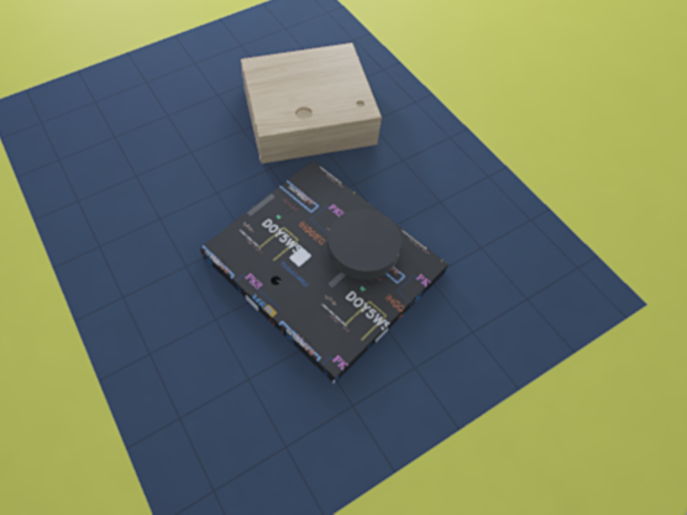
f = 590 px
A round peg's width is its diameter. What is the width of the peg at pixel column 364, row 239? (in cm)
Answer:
approximately 5.0 cm
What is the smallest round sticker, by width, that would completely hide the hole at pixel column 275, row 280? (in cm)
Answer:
approximately 0.7 cm
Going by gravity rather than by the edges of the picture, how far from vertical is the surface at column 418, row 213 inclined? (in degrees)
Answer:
approximately 90 deg
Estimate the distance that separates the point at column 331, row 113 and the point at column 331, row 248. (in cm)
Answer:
approximately 11.9 cm
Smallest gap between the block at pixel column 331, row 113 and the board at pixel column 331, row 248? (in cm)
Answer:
approximately 1.5 cm
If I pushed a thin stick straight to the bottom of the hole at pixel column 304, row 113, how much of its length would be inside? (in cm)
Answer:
approximately 0.4 cm
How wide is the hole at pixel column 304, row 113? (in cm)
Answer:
approximately 1.4 cm
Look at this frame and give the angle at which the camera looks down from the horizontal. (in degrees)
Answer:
approximately 60 deg
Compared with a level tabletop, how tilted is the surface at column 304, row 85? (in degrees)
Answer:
approximately 0 deg
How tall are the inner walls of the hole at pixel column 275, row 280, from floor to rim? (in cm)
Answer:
approximately 0.8 cm
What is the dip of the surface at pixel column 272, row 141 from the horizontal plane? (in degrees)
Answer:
approximately 89 deg
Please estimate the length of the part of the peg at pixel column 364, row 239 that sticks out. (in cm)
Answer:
approximately 1.2 cm
